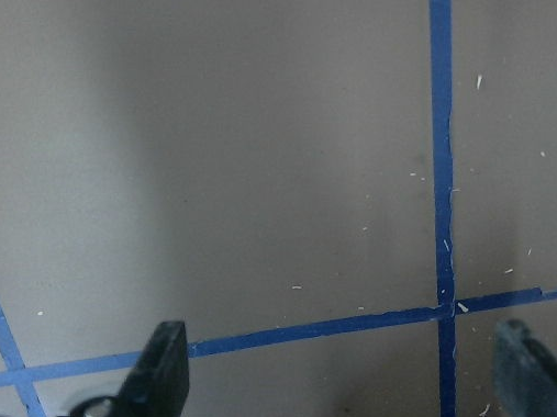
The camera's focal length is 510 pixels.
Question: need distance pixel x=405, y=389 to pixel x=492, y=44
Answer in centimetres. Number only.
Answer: 19.9

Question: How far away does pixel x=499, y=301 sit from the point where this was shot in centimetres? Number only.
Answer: 28.4

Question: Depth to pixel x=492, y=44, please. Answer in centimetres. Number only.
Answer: 23.1

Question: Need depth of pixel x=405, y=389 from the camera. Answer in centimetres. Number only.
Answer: 30.5

